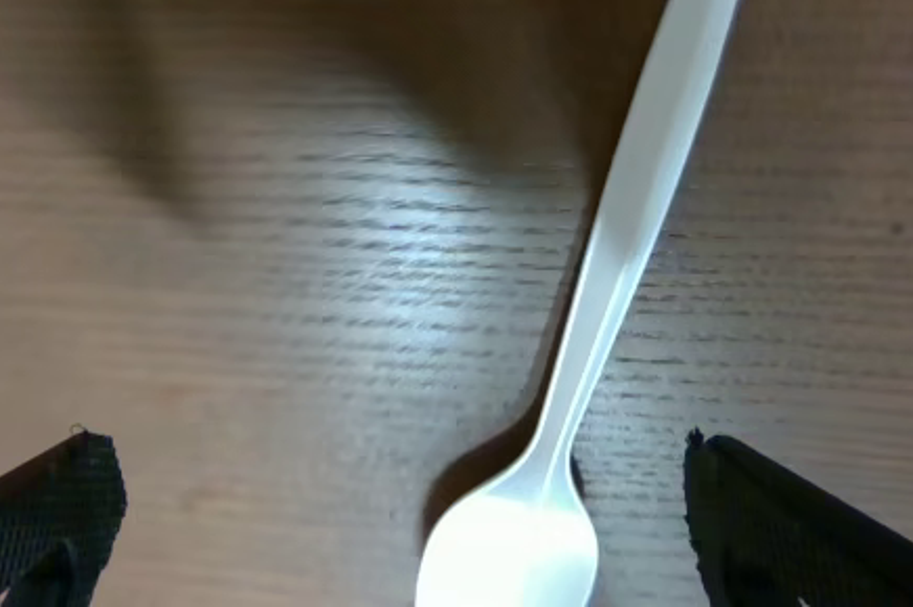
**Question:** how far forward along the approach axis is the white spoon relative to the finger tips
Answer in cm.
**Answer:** Approximately 3.2 centimeters.

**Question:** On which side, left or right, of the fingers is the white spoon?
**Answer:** I'm going with right.

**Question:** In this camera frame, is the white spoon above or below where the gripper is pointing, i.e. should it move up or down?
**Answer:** Go down.

